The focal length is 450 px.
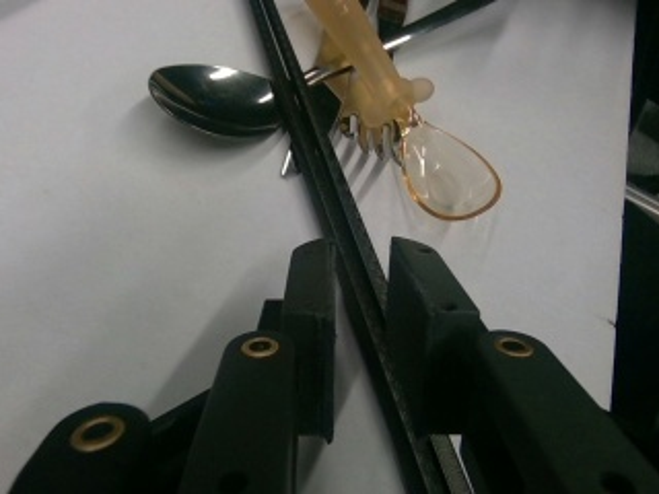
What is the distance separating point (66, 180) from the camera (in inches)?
5.08

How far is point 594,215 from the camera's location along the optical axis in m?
0.174

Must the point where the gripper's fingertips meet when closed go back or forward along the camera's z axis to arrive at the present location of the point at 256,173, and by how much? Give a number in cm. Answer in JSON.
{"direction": "forward", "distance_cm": 3.2}

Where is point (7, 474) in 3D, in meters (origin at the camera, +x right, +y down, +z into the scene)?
(-0.068, 0.048, 0.092)

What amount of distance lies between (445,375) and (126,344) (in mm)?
79

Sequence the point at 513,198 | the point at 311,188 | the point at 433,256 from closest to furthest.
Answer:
the point at 433,256
the point at 311,188
the point at 513,198

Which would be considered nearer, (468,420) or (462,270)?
(468,420)

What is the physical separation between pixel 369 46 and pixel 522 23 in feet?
0.378

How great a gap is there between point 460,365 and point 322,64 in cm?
13.7

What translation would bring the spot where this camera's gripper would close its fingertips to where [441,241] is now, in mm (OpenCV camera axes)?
(30, -9, 36)

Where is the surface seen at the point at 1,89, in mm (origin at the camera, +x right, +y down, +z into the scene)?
(-104, -50, 139)

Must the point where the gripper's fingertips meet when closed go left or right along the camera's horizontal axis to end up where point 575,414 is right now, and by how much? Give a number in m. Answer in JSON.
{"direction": "right", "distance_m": 0.023}

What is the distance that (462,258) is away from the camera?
149 millimetres

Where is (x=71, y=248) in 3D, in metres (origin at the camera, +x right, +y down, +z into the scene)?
(-0.070, 0.000, 0.119)

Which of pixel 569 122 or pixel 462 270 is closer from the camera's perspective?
pixel 462 270

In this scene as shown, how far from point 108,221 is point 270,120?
0.062 meters

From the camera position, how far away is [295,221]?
141 mm

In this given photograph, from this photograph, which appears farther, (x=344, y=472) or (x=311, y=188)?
(x=311, y=188)

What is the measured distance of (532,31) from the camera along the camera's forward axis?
23.1 centimetres

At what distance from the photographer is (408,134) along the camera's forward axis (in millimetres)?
162

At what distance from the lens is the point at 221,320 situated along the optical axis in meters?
0.120

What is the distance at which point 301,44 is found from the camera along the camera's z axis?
0.604 feet

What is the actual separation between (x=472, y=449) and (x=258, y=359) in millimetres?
38

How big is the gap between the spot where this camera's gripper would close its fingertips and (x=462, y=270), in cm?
4.9

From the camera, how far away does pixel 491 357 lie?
67 mm

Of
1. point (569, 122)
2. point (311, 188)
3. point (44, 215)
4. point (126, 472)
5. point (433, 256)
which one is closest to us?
point (126, 472)

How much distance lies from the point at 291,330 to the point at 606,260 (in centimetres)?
13.9
